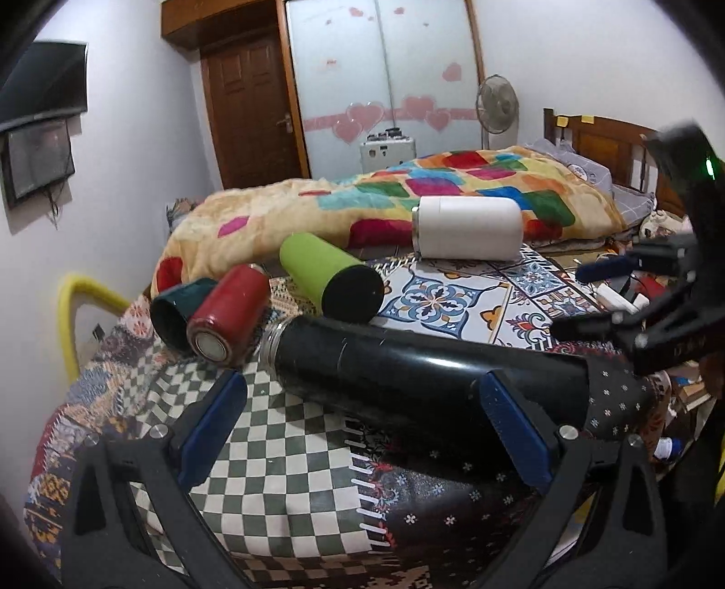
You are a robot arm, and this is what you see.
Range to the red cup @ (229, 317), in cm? 23
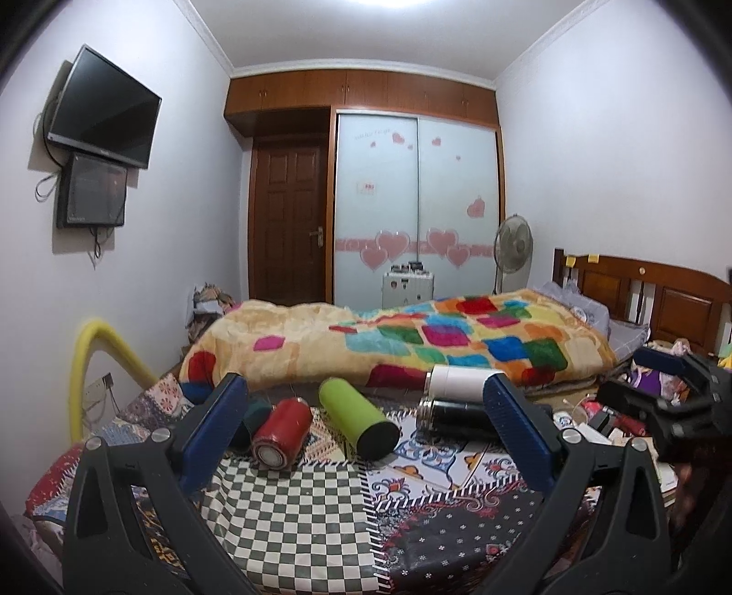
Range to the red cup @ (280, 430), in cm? 32
